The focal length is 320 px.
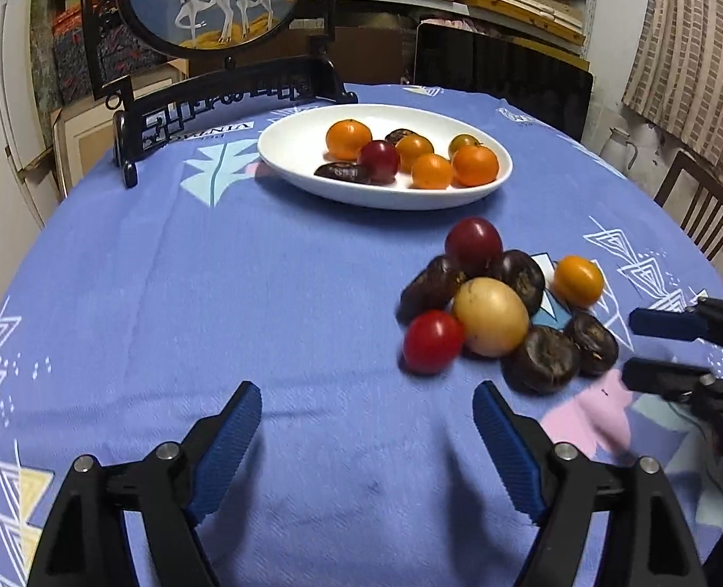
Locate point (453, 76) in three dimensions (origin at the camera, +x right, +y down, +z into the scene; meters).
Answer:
(0.362, -0.871, 1.039)

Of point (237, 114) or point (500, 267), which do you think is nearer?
point (500, 267)

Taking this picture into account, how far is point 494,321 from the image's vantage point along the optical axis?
0.15 metres

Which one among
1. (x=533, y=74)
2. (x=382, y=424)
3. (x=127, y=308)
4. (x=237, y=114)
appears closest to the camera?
(x=382, y=424)

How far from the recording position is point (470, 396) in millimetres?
152

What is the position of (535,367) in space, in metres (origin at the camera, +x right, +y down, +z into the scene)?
(0.088, 0.037, 0.143)

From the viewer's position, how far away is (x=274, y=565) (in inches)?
3.56

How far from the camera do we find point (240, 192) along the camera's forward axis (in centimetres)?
27.5

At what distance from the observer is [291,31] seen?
0.88 metres

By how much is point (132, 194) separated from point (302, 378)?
0.31 meters

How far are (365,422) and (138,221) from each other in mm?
271

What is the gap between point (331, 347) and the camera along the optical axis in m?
0.17

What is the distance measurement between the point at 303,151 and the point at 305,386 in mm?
259

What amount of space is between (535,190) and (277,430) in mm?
351

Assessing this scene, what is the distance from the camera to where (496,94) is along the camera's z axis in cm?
110.5

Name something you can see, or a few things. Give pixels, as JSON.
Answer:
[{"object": "plate", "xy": [293, 168]}]

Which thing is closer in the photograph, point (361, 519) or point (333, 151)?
point (361, 519)

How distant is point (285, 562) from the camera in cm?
9.2
